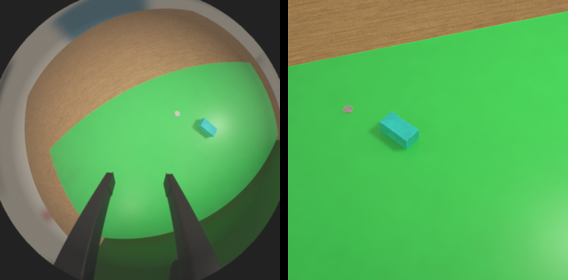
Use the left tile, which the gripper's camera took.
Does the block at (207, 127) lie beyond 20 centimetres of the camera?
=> yes
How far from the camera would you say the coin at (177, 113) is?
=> roughly 31.5 centimetres
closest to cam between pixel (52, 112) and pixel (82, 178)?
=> pixel (82, 178)
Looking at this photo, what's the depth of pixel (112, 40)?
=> roughly 109.7 centimetres
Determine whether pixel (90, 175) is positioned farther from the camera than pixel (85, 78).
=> no
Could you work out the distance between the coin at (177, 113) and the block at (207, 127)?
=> roughly 12.4 centimetres
